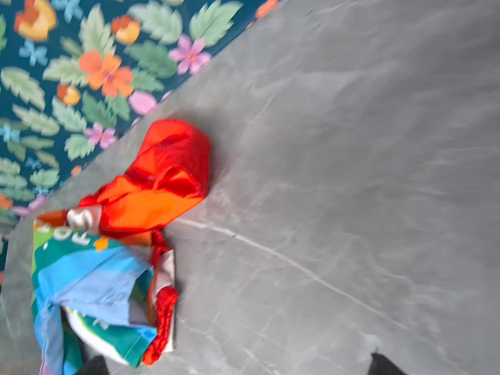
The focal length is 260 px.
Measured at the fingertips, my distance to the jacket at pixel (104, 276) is 27cm.
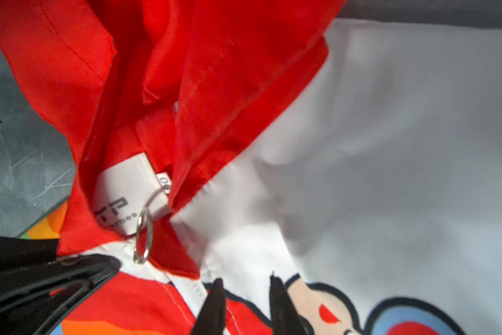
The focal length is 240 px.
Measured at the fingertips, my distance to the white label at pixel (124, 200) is 6cm.
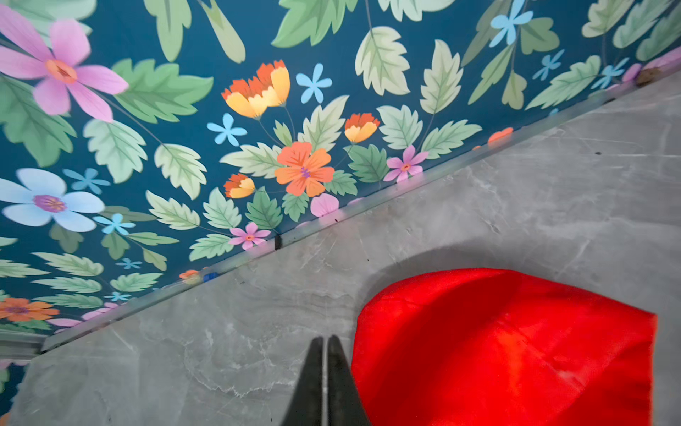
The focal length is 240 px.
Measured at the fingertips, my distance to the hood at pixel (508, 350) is 13cm.
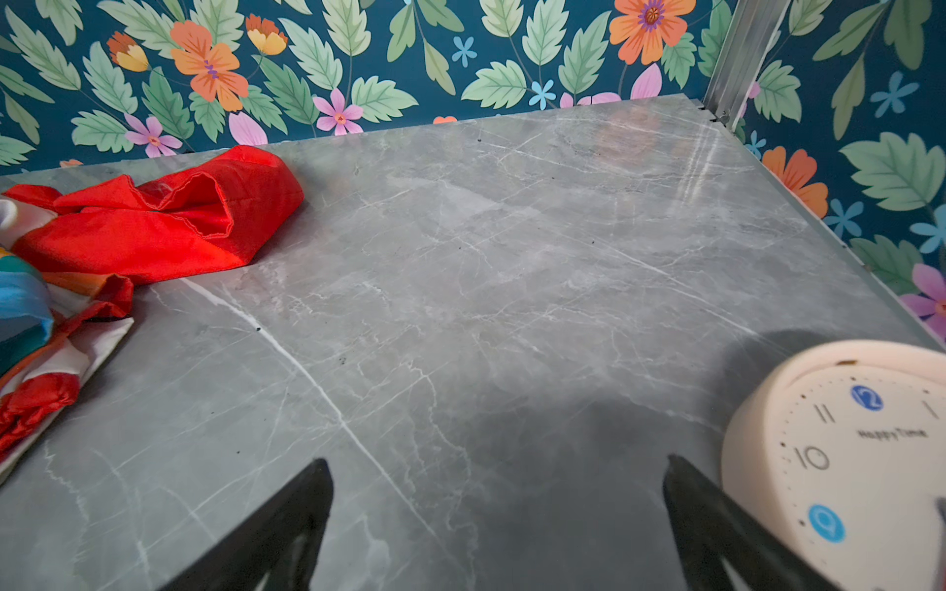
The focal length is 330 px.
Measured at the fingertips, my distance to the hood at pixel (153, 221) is 30cm.
